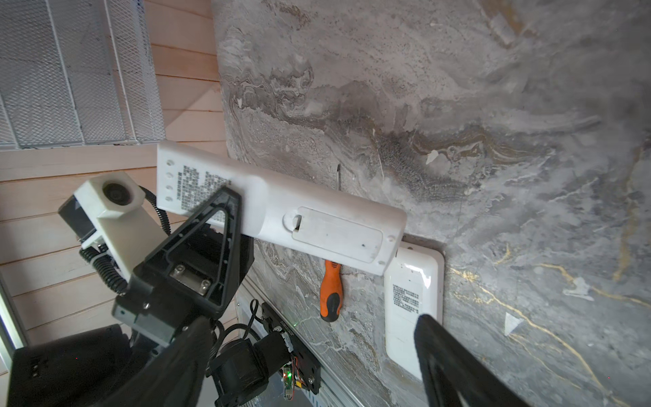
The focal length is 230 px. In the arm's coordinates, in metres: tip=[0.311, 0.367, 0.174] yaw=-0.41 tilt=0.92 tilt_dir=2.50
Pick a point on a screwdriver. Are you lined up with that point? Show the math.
Screwdriver: pixel (331, 284)
Going straight down, the gripper lands at: (456, 229)
Error right in the picture ~ -0.124 m
Error up in the picture ~ -0.108 m
Picture right, in the arm's axes = (cos(yaw), sin(yaw)) = (cos(-0.41), sin(-0.41)) = (0.917, -0.399)
Picture up, in the arm's axes = (-sin(yaw), cos(yaw)) = (0.399, 0.917)
Move = error right * picture right + error up * picture up = -0.124 * (0.917, -0.399) + (-0.108) * (0.399, 0.917) = (-0.157, -0.050) m
Goal = tip + move = (0.311, 0.367) + (-0.157, -0.050) = (0.154, 0.317) m
Length of the move = sqrt((-0.157)**2 + (-0.050)**2) = 0.165 m
Lined up (within 0.02 m)? 0.165 >= 0.02, so no
